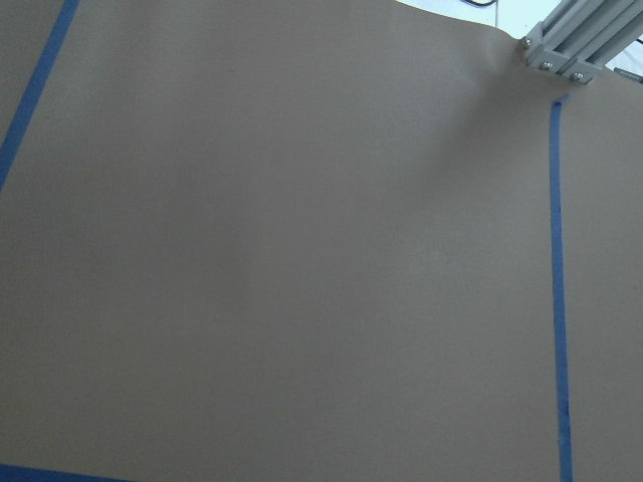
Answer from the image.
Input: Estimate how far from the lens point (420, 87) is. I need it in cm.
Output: 38.6
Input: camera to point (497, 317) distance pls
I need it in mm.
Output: 339
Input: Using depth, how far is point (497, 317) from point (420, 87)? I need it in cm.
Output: 19.4
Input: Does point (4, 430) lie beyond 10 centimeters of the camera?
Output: Yes
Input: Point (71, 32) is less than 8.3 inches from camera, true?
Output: No
